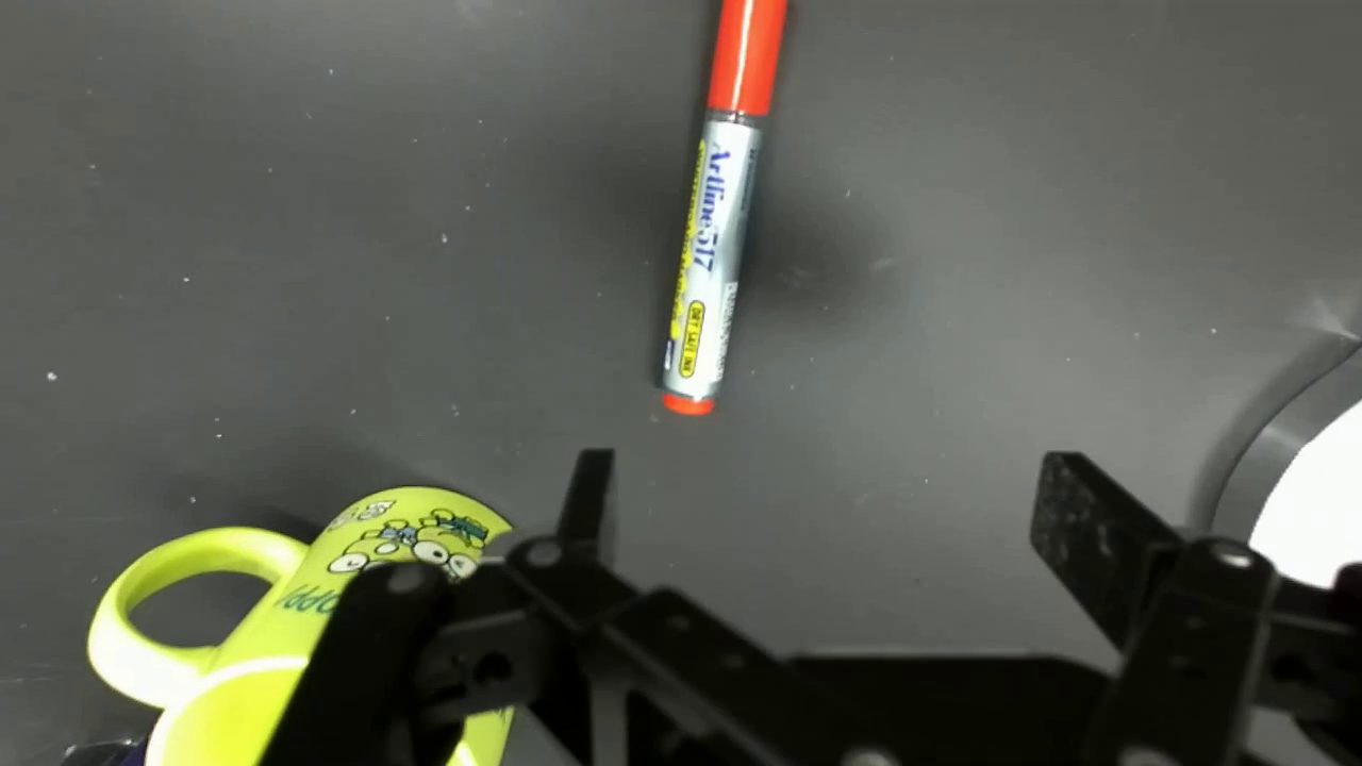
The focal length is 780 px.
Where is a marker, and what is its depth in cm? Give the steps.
Pixel: (711, 322)
Edges: (691, 199), (748, 209)
Size in the image = sqrt((748 - 691)^2 + (209 - 199)^2) = 58 px
Physical size: about 1.7 cm
Distance = focal length * physical size / size in the image = 780 * 1.7 / 58 = 22.9 cm
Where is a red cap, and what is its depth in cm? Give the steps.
Pixel: (735, 83)
Edges: (715, 49), (777, 59)
Size in the image = sqrt((777 - 715)^2 + (59 - 49)^2) = 63 px
Physical size: about 1.8 cm
Distance = focal length * physical size / size in the image = 780 * 1.8 / 63 = 22.3 cm
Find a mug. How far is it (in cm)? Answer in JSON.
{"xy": [219, 687], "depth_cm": 20.9}
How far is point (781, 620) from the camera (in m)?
0.301
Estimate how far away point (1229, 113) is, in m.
0.244
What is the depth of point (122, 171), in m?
0.245
